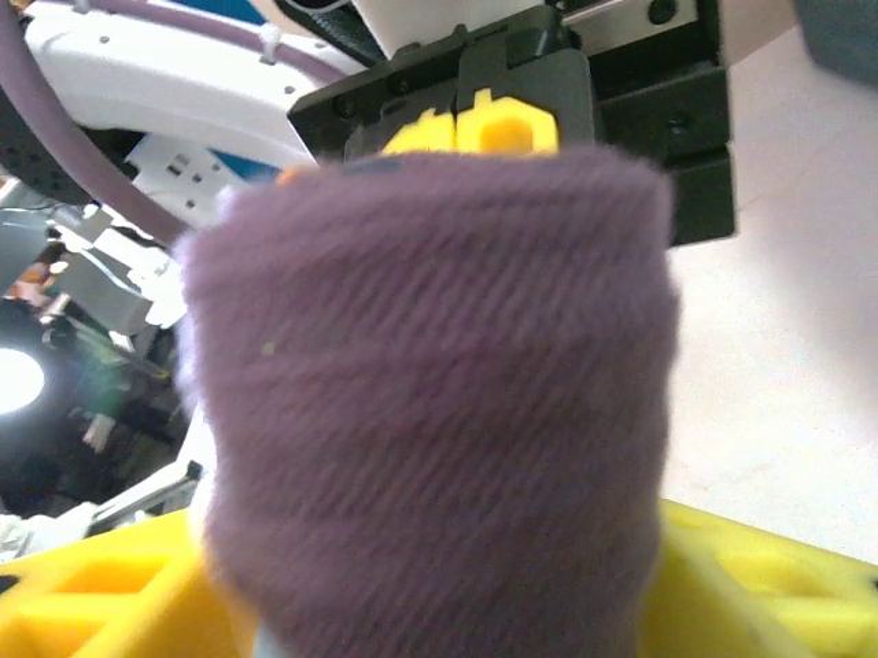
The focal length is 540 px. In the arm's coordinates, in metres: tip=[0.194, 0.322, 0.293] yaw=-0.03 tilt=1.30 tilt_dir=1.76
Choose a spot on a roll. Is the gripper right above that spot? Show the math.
Roll: pixel (432, 413)
Where the gripper would land: below the image
Offset right in the image ≈ 0.028 m
Offset up in the image ≈ -0.011 m, ignoring height (the point only appears above the landing spot because of the viewpoint)
Image right, in the arm's axes = (cos(yaw), sin(yaw)) = (cos(-0.03), sin(-0.03)) = (1.000, -0.030)
Image up, in the arm's axes = (-sin(yaw), cos(yaw)) = (0.030, 1.000)
Move = offset right × image right + offset up × image up = 0.028 × (1.000, -0.030) + (-0.011) × (0.030, 1.000) = (0.028, -0.012) m
New position = tip + move = (0.194, 0.322) + (0.028, -0.012) = (0.222, 0.310) m
Distance to move = √(0.028² + (-0.012)²) = 0.030 m
Lined up (within 0.02 m)? 0.030 ≥ 0.02, so no
